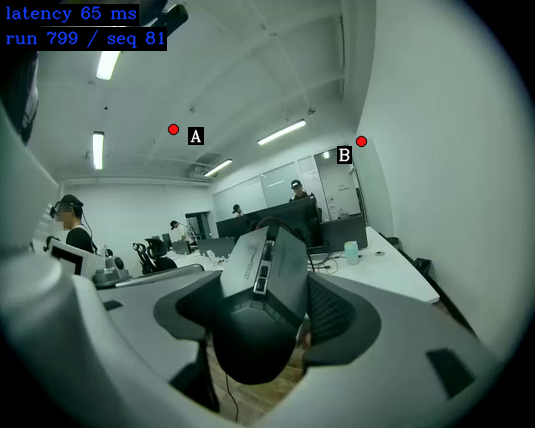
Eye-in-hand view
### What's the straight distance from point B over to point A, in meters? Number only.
4.32

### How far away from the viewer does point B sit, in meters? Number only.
2.10

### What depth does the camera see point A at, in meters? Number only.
2.32

